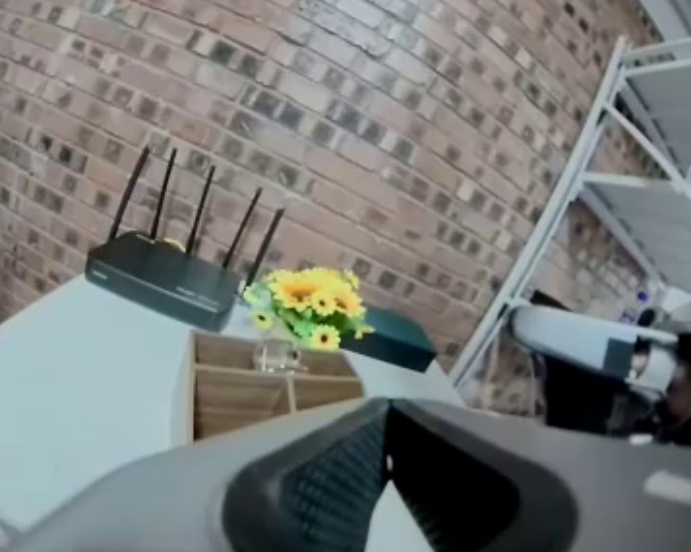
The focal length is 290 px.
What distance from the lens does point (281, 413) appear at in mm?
276

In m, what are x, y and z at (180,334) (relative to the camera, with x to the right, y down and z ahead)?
(-0.252, 0.090, 0.419)

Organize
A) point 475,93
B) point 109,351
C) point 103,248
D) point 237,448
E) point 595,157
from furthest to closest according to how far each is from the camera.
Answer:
point 595,157
point 475,93
point 103,248
point 109,351
point 237,448

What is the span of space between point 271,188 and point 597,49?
1.11 m

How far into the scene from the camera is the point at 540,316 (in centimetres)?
15.6

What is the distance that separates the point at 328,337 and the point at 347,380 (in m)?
0.07

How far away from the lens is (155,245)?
0.52 metres

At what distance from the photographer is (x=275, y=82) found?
551 mm

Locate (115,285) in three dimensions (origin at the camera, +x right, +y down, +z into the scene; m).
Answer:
(-0.359, 0.019, 0.397)

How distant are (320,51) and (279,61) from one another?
92 millimetres

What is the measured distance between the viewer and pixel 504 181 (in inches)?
27.52

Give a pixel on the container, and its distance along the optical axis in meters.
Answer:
(244, 390), 0.267 meters

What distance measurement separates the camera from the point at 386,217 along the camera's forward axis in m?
0.69

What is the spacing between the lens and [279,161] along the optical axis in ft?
2.01

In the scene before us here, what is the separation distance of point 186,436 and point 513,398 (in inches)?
45.62

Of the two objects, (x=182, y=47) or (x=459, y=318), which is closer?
(x=182, y=47)

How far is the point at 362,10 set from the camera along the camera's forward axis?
1.689ft

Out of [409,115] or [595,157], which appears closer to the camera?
[409,115]
